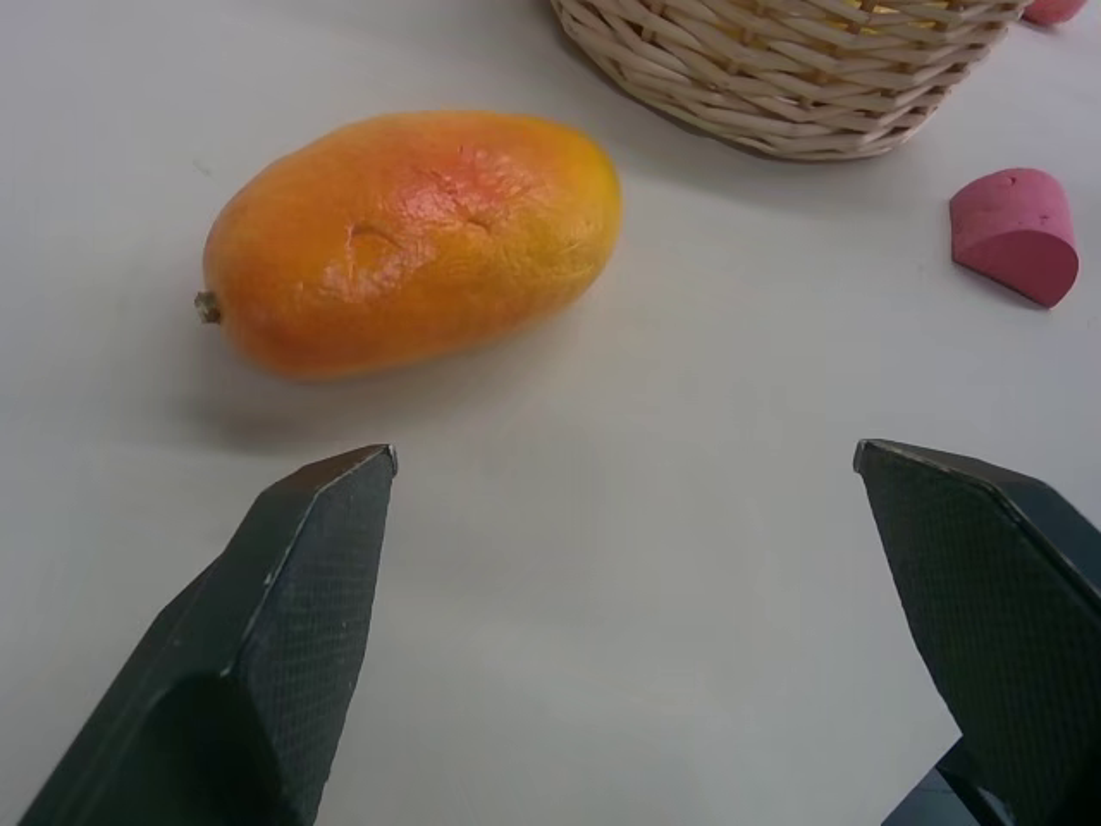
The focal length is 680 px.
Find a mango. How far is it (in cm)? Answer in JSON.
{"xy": [413, 240], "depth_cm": 13.0}
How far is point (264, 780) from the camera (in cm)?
5.9
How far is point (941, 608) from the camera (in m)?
0.079
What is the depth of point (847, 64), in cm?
22.4
